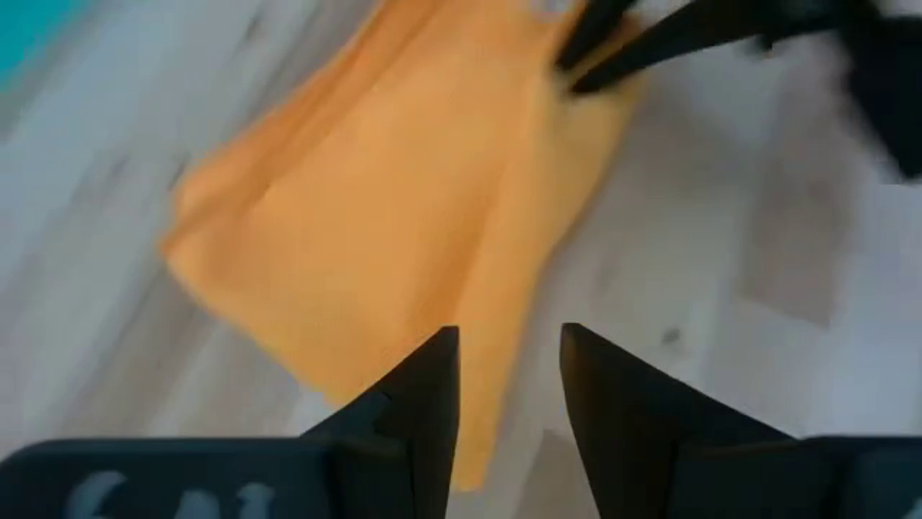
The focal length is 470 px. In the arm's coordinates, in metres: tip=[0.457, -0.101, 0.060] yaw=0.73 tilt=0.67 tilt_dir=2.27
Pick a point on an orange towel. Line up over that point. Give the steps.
Orange towel: pixel (376, 216)
Going straight down, the gripper lands at: (489, 372)
Error right in the picture ≈ -0.044 m
Error up in the picture ≈ 0.060 m
Picture right, in the arm's axes = (cos(yaw), sin(yaw)) = (cos(0.73), sin(0.73)) = (0.745, 0.667)
Picture up, in the arm's axes = (-sin(yaw), cos(yaw)) = (-0.667, 0.745)
Move = error right × picture right + error up × picture up = -0.044 × (0.745, 0.667) + 0.060 × (-0.667, 0.745) = (-0.073, 0.015) m
Goal = tip + move = (0.457, -0.101) + (-0.073, 0.015) = (0.384, -0.086) m
Distance to move = √((-0.073)² + 0.015²) = 0.075 m
Already lined up (within 0.02 m)? 0.075 ≥ 0.02, so no
